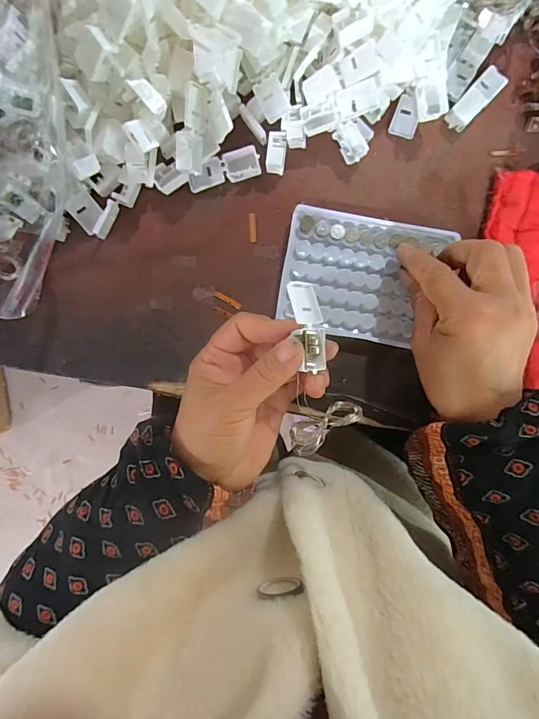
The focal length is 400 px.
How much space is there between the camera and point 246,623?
194 millimetres

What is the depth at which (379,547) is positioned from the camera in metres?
0.23

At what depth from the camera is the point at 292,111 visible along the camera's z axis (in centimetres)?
29.1

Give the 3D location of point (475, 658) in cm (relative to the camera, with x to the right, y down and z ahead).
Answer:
(9.4, 13.6, 18.1)

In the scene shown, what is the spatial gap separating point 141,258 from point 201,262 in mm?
46

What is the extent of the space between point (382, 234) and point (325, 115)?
96 mm

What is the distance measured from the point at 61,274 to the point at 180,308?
0.306 feet

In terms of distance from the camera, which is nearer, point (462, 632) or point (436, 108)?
point (462, 632)

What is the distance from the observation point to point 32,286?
23.5 centimetres

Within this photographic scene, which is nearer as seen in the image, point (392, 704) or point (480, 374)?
point (392, 704)

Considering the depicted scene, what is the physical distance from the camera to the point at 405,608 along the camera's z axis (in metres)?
0.20

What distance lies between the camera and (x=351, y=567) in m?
0.22

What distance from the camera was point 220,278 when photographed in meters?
0.31

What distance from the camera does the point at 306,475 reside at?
310 mm

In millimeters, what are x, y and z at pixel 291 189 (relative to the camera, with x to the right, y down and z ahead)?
(17, -132, 310)

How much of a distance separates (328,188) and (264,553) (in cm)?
26.6

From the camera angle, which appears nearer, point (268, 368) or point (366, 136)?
point (268, 368)

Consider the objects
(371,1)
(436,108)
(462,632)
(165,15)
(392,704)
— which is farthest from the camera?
(436,108)

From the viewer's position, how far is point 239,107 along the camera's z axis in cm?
29.2

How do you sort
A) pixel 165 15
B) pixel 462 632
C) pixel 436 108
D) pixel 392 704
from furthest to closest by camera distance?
1. pixel 436 108
2. pixel 165 15
3. pixel 462 632
4. pixel 392 704

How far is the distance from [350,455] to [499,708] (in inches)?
11.91

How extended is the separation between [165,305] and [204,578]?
190mm

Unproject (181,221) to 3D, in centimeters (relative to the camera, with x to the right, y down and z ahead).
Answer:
(-6.8, -10.7, 30.7)
